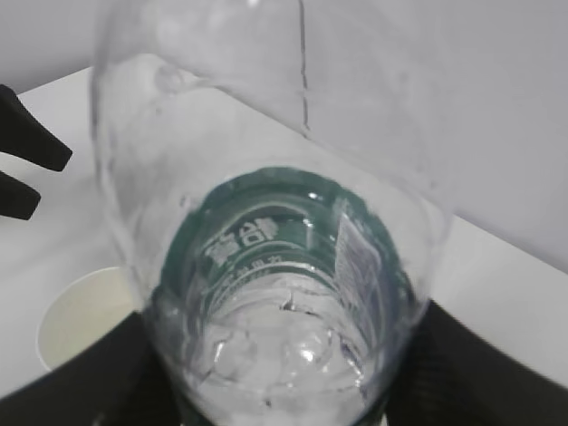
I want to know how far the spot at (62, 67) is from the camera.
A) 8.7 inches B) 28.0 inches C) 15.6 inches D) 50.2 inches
B
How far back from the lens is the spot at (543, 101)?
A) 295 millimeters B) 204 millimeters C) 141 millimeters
A
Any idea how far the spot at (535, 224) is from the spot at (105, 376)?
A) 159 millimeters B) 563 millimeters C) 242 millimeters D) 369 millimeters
D
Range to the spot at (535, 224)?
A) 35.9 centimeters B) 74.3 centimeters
A
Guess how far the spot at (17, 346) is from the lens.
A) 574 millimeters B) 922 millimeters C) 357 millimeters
C
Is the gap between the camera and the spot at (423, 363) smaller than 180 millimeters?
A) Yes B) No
A
